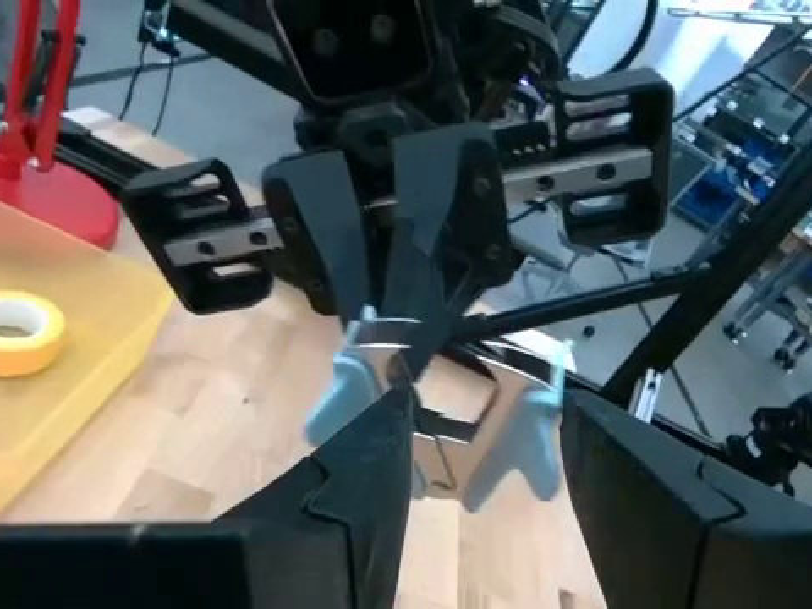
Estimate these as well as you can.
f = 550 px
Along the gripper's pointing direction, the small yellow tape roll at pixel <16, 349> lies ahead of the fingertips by 23 cm.
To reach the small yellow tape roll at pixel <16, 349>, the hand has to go left.
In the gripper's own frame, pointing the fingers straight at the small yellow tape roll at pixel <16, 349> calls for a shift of 28 cm to the left and 9 cm down.
